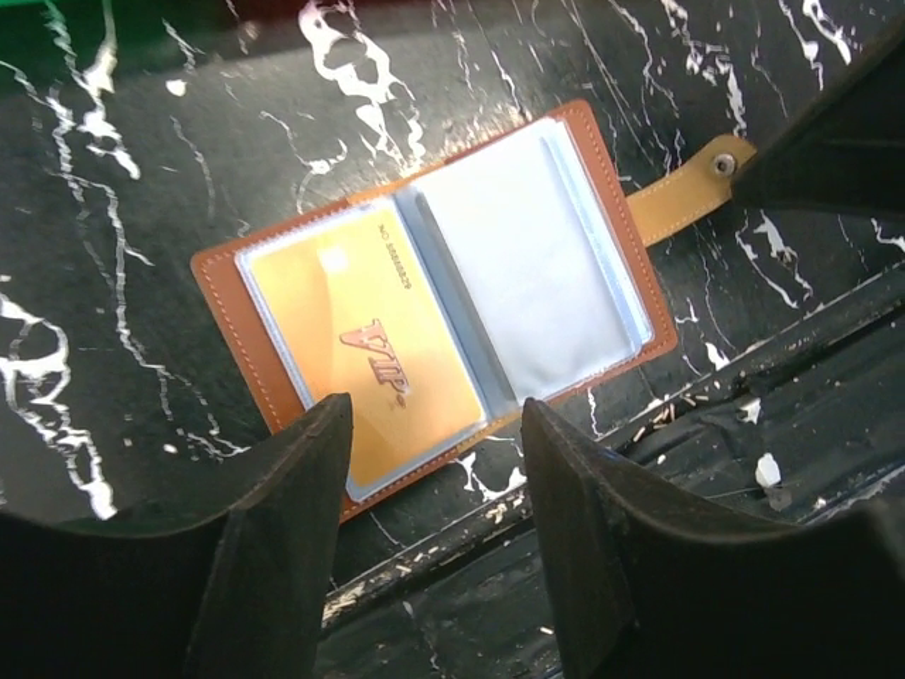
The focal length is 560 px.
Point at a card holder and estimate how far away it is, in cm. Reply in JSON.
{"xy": [498, 241], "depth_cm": 20.3}
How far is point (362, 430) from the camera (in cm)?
20.0
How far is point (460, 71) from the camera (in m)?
0.213
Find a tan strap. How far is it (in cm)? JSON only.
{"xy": [696, 190], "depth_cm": 22.1}
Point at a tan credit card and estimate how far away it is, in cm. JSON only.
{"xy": [341, 290], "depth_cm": 19.5}
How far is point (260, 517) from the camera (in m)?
0.073
